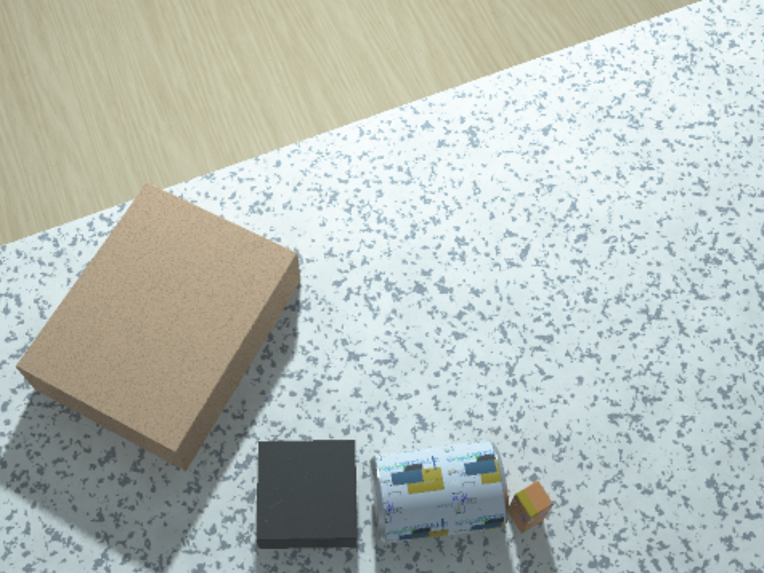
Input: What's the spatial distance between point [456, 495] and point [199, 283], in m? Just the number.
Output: 0.30
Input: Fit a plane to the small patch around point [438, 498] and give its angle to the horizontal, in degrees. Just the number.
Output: 22
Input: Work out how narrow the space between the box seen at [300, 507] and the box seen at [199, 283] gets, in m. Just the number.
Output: 0.05
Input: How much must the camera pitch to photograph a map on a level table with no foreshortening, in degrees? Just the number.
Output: 25
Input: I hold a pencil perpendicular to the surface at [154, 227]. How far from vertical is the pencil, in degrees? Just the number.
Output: 0
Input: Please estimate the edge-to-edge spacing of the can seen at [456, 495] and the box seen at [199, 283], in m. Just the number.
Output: 0.15
